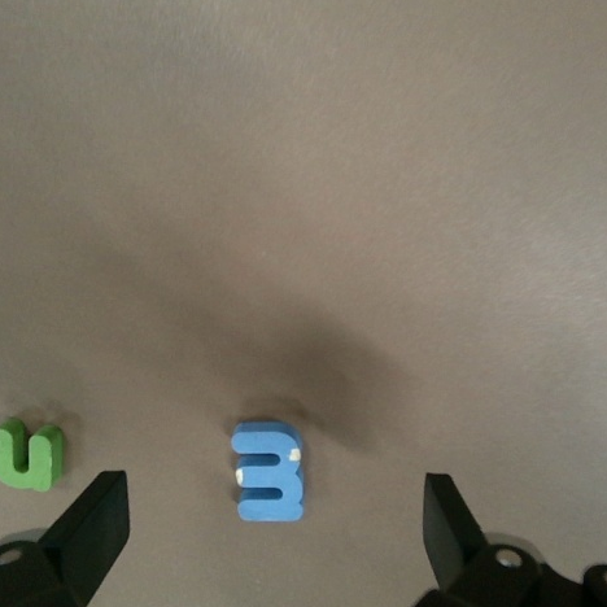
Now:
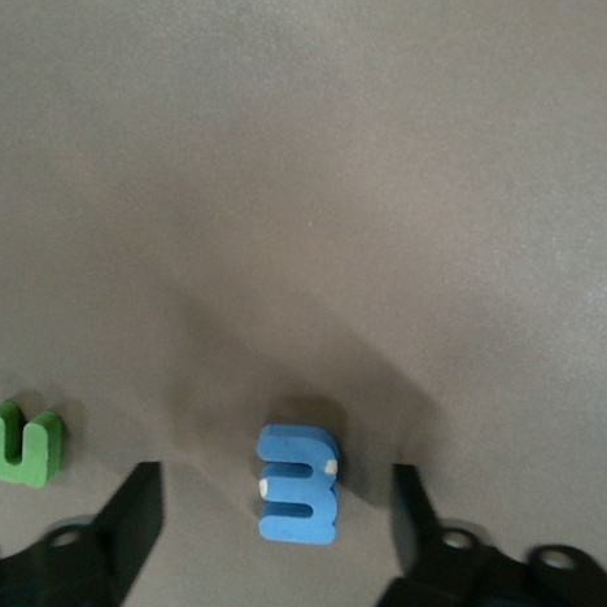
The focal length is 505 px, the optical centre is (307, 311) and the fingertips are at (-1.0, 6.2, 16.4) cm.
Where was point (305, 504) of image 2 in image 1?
[275, 488]
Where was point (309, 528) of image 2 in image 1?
[280, 508]
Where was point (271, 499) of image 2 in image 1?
[247, 486]
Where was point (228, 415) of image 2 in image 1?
[206, 417]
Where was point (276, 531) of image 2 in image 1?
[253, 512]
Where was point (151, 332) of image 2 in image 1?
[135, 351]
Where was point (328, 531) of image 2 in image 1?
[296, 509]
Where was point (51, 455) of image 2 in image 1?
[54, 462]
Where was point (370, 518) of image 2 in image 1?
[332, 495]
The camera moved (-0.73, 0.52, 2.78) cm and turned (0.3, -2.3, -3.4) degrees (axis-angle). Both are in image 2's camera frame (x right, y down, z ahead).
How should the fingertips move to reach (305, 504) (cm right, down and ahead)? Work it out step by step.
Same point in image 1: (275, 488)
Lens distortion: small
Without the rotation = (275, 488) rotated by (-0.3, 2.3, 3.4) degrees = (285, 489)
Parallax in x = 285 - 305 = -20 px
Pixels from centre = 285 - 307 = -22 px
Depth = (focal length * move right - pixels from centre * move ahead) / parallax = (505 * (-0.73) - (-22) * 2.78) / (-20) = (-368.65 - (-61.16)) / (-20) = -307.49 / (-20) = 15.4 cm
Right of the camera = (x - centre x) * depth / focal length = (305 - 307) * 15.4 / 505 = -0.1 cm
Down from the camera = (y - centre y) * depth / focal length = (504 - 311) * 15.4 / 505 = 5.9 cm
Offset = (right, down, depth) - fingertips = (-0.1, 5.9, 15.4) - (-1.0, 6.2, 16.4) = (0.9, -0.3, -1.0) cm
Between the fingers? yes
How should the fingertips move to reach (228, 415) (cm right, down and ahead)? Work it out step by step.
Same point in image 1: (206, 417)
Lens distortion: small
Without the rotation = (206, 417) rotated by (-0.3, 2.3, 3.4) degrees = (221, 413)
Parallax in x = 221 - 228 = -7 px, too small to triangulate
Estimated depth ~ 15.4 cm
Right of the camera = (x - centre x) * depth / focal length = (228 - 307) * 15.4 / 505 = -2.4 cm
Down from the camera = (y - centre y) * depth / focal length = (415 - 311) * 15.4 / 505 = 3.2 cm
Offset = (right, down, depth) - fingertips = (-2.4, 3.2, 15.4) - (-1.0, 6.2, 16.4) = (-1.4, -3.0, -1.0) cm
Between the fingers? no
